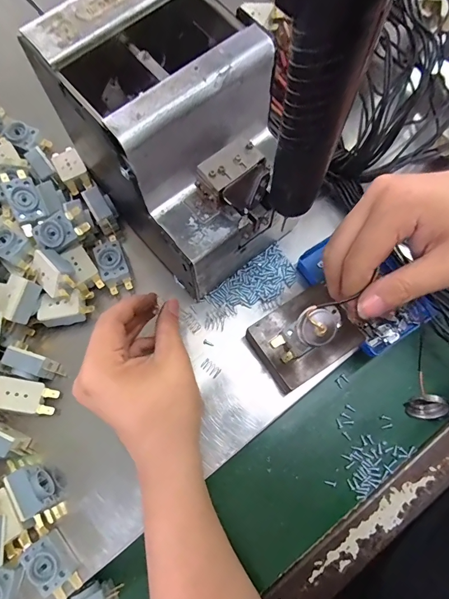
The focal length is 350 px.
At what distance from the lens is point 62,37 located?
0.806ft

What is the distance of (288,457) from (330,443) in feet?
0.136

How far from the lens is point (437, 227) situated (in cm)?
20.8

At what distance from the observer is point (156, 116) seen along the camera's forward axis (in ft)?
0.735

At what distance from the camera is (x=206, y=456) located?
28.1 cm

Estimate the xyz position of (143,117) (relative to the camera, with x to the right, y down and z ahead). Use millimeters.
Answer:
(-49, -106, 223)

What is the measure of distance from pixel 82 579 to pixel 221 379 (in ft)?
0.634

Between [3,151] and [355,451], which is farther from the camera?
[3,151]

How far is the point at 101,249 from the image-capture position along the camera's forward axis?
1.101 ft

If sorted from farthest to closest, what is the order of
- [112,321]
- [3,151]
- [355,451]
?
1. [3,151]
2. [355,451]
3. [112,321]

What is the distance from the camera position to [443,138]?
0.370 m

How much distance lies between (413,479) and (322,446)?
8.3 cm

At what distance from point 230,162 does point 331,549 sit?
1.055ft

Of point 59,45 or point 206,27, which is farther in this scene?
point 206,27

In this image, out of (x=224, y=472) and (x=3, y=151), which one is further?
(x=3, y=151)

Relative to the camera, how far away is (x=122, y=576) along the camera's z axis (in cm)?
26.7

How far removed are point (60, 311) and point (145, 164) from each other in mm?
152

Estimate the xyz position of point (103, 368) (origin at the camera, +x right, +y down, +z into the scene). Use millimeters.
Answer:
(-79, 47, 222)

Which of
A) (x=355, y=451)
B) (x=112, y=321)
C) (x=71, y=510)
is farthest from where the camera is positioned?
(x=355, y=451)

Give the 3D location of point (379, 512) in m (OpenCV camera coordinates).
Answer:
(0.136, 0.188, 0.283)

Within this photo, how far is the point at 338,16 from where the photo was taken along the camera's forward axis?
151 mm

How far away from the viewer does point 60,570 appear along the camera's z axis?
237 millimetres

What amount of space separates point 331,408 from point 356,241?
16.7 cm
